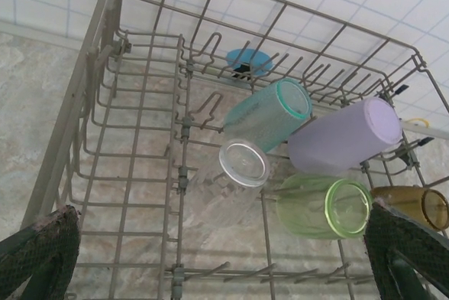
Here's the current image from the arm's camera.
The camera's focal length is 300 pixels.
(1) If the lavender cup at column 344, row 135 were shoved to the left across the picture, would it head toward the middle or the edge?
[a] the edge
[b] the middle
Solution: [b]
(2) To stack the amber-brown cup at column 413, row 205 on top of the lavender cup at column 344, row 135, which way across the picture must the amber-brown cup at column 413, row 205 be moved, left or right?
[a] left
[b] right
Solution: [a]
(3) Cropping slivers off the image's lower edge, which object is lost sooner, the lavender cup at column 344, row 135 or the amber-brown cup at column 413, row 205?
[a] the amber-brown cup
[b] the lavender cup
Solution: [a]
(4) If the teal cup at column 270, row 115 drifted to the left in the image, would it gain clearance from the amber-brown cup at column 413, row 205?
[a] no
[b] yes
Solution: [b]
(5) If a spotlight crossed the photo starting at the right edge, would it light the light green cup at column 321, row 205 before or after lighting the centre?
[a] after
[b] before
Solution: [b]
